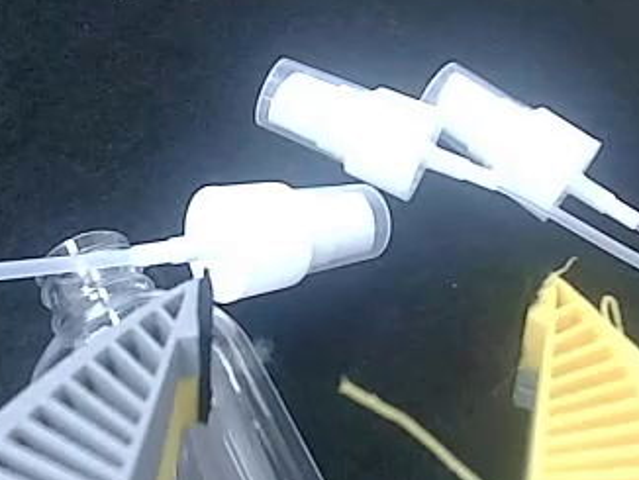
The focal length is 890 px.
Guess how far the spot at pixel (541,281) is from the lens.
Answer:
0.209 m from the camera.
How far off is the spot at pixel (616,136) from whoever took this picture?
Answer:
About 0.238 m.
From the viewpoint of this shot, is the spot at pixel (163,179) under 0.4 m away? (yes/no)
Answer:
yes
